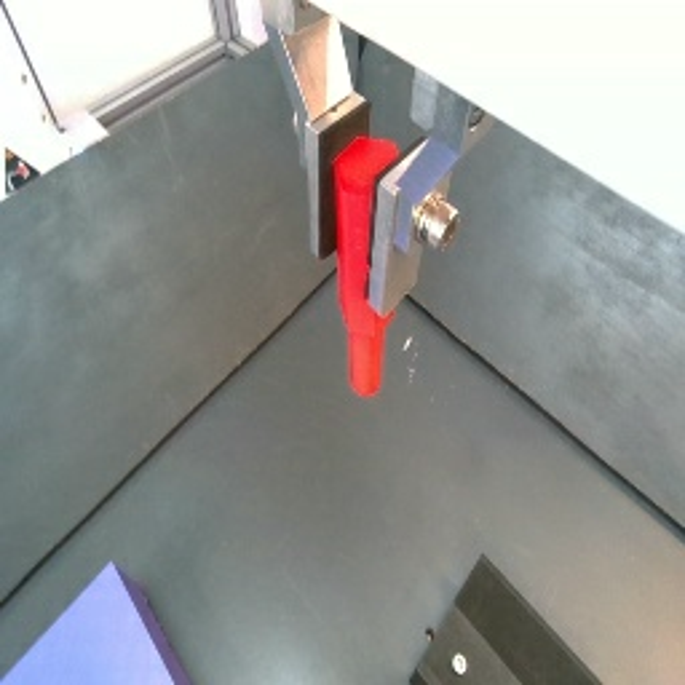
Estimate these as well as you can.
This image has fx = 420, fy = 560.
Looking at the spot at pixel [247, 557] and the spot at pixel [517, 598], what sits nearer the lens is the spot at pixel [517, 598].
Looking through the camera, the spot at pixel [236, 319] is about 17.7in away.
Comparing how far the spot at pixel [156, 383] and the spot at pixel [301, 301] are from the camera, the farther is the spot at pixel [301, 301].
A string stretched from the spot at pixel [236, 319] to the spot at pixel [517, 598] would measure 12.7in.
